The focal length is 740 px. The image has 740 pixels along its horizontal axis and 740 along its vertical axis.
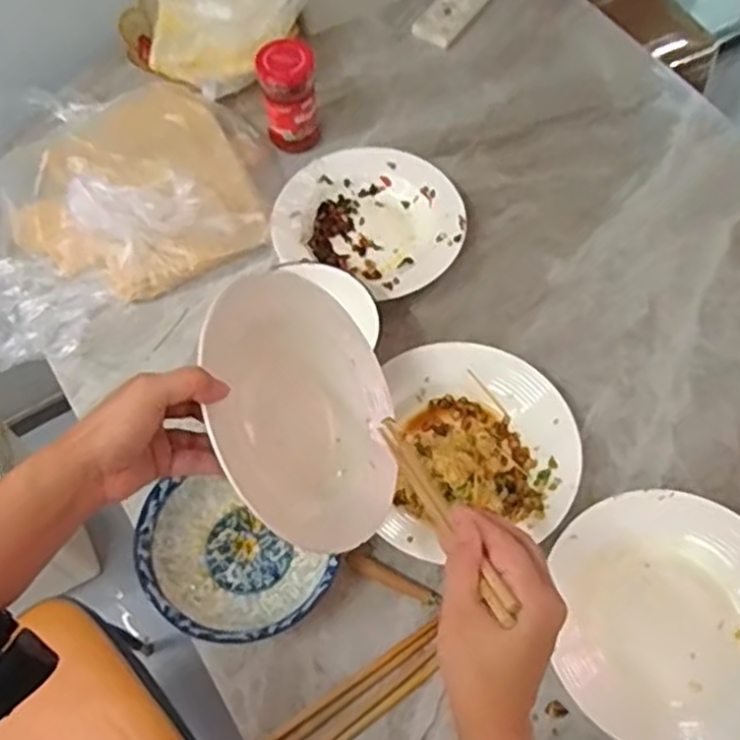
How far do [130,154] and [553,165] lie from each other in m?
0.489

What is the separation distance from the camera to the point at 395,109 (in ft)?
3.138

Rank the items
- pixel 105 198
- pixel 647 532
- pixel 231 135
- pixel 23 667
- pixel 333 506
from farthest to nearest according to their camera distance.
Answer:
1. pixel 231 135
2. pixel 105 198
3. pixel 647 532
4. pixel 333 506
5. pixel 23 667

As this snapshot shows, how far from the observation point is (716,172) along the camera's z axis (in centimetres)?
88.1

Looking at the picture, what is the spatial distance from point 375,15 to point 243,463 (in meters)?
0.759

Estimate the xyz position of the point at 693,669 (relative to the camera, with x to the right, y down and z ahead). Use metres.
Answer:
(0.279, 0.259, 0.625)

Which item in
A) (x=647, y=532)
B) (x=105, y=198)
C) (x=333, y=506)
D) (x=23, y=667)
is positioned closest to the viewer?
(x=23, y=667)

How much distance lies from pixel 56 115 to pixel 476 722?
881mm

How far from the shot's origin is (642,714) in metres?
0.608

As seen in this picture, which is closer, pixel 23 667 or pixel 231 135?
pixel 23 667

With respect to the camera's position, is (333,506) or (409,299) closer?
(333,506)

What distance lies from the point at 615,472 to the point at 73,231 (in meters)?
0.634

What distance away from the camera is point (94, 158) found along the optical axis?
2.673 ft

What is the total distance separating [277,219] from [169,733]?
0.643 m

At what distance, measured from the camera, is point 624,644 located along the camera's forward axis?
0.641 metres

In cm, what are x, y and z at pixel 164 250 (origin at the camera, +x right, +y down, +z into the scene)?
(-22.1, -12.8, 80.1)

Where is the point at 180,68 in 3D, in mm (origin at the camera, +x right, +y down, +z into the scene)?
(-224, -356, 894)

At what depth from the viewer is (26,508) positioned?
408mm

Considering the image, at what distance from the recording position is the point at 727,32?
196.4cm

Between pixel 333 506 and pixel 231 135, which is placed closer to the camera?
pixel 333 506

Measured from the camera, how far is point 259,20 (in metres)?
0.915

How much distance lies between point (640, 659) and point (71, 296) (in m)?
0.681

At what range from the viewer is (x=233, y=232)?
816 millimetres
